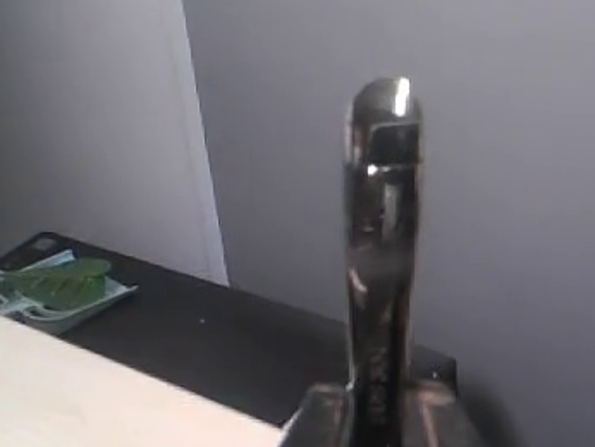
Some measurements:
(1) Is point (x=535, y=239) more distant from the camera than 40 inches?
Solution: no
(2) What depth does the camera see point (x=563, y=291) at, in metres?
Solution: It's roughly 0.753 metres from the lens.
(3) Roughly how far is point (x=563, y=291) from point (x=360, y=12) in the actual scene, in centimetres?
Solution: About 31.5 centimetres, straight-line.
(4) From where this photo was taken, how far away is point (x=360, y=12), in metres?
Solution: It's 0.772 metres away.
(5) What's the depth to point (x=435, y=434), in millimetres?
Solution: Point (x=435, y=434) sits about 96 millimetres away.
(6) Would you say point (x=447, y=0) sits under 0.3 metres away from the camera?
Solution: no
